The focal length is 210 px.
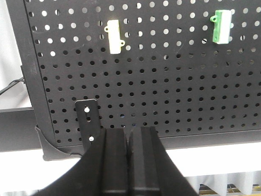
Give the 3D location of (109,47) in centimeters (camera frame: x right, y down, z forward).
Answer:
(-2.6, -6.3, 26.0)

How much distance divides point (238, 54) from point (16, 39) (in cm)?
27.9

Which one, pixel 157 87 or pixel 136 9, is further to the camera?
pixel 157 87

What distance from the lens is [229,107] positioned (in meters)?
0.30

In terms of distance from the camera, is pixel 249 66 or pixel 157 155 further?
pixel 249 66

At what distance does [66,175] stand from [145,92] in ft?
0.72

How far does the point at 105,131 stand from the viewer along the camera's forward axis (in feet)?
0.34

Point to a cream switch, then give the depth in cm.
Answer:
[114,36], 23.9 cm

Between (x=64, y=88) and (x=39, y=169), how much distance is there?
0.434 feet

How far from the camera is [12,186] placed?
1.009 ft

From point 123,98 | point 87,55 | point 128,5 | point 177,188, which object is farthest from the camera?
point 123,98

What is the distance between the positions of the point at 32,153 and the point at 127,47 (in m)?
0.23

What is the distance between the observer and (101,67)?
0.888ft

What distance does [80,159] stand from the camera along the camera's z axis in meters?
0.08

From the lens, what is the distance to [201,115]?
304 mm

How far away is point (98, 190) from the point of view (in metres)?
0.07

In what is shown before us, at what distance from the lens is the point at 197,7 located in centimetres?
24.8

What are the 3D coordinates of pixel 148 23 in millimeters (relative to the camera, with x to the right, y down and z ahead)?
(22, -90, 252)

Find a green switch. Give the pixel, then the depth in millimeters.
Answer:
(221, 27), 240 millimeters

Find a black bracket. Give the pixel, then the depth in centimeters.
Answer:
(88, 123), 29.9 centimeters
